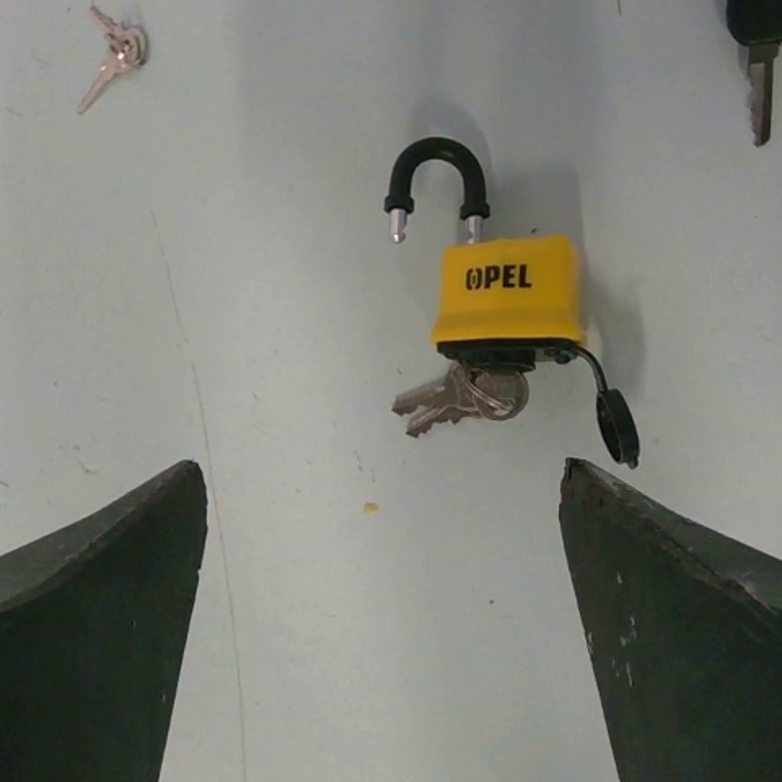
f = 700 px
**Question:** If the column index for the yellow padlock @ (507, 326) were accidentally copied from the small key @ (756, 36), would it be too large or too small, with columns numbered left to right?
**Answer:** too large

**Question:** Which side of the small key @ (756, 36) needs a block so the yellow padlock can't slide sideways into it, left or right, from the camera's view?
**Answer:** left

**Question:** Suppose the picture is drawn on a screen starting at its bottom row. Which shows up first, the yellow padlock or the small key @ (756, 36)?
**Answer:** the yellow padlock

